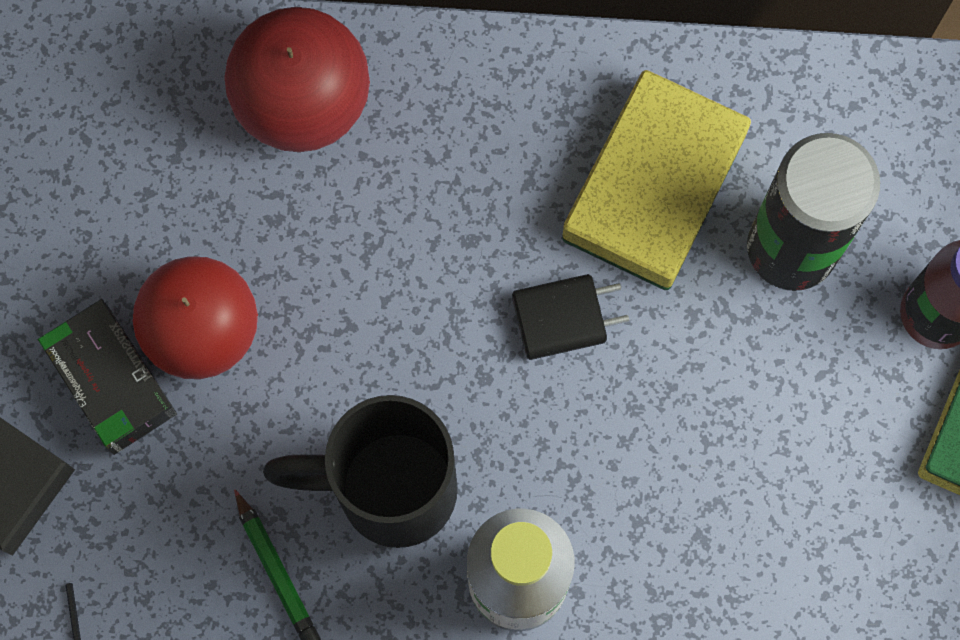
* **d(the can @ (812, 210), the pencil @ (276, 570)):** 35.4cm
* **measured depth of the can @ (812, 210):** 102.0cm
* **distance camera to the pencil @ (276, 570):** 110.3cm
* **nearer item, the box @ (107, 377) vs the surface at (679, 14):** the box @ (107, 377)
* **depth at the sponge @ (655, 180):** 113.3cm
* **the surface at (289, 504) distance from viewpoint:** 112.1cm
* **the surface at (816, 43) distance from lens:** 118.3cm
